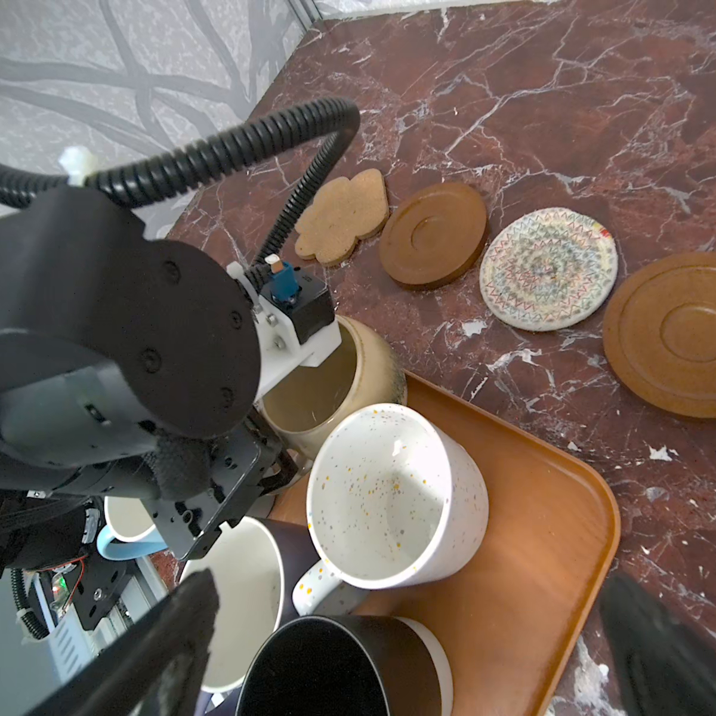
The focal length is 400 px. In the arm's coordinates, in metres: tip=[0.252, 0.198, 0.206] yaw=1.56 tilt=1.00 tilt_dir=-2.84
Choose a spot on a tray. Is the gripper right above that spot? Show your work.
Tray: pixel (507, 613)
Going straight down, the gripper lands at: (533, 580)
Error right in the picture ≈ -0.018 m
Error up in the picture ≈ -0.017 m
Picture right, in the arm's axes = (cos(yaw), sin(yaw)) = (cos(1.56), sin(1.56)) = (0.011, 1.000)
Picture up, in the arm's axes = (-sin(yaw), cos(yaw)) = (-1.000, 0.011)
Move = error right · picture right + error up · picture up = -0.018 · (0.011, 1.000) + (-0.017) · (-1.000, 0.011) = (0.017, -0.018) m
Target = tip + move = (0.252, 0.198) + (0.017, -0.018) = (0.269, 0.180) m
Distance to move = √(0.017² + (-0.018)²) = 0.025 m
Lined up (within 0.02 m)? 0.025 ≥ 0.02, so no
